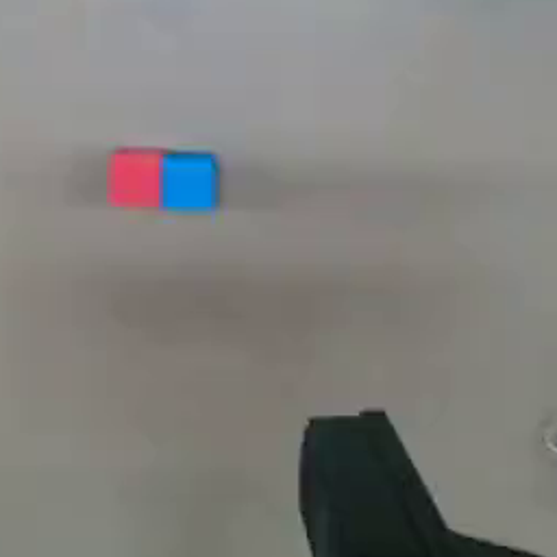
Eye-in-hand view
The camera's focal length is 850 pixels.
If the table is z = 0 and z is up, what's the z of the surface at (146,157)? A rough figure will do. 3 cm
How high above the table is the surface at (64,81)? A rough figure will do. 0 cm
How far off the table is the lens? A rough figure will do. 59 cm
